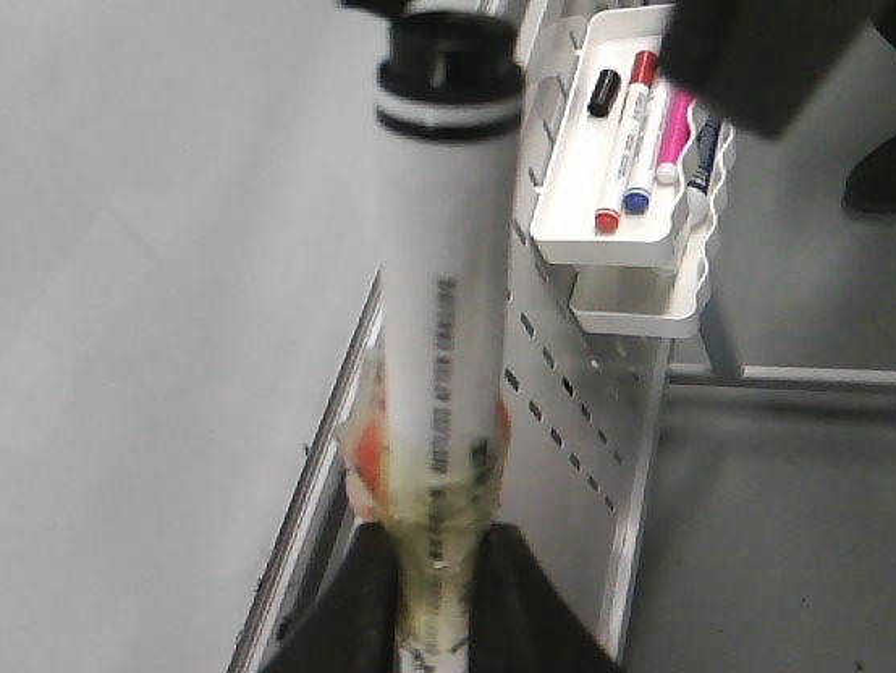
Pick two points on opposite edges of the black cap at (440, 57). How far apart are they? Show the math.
Actual size ≈ 1.2 cm
Edge pixels: (390, 57), (513, 57)
Size in pixels = 513 - 390 = 123 px
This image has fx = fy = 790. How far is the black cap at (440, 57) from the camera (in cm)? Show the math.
Distance from the camera = focal length × actual size / size in pixels = 790 × 1.2 / 123 = 7.7 cm
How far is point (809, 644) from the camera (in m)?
0.913
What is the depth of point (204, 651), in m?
0.265
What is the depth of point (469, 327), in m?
0.091
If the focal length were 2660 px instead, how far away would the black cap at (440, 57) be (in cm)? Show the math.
Distance from the camera = focal length × actual size / size in pixels = 2660 × 1.2 / 123 = 26.0 cm
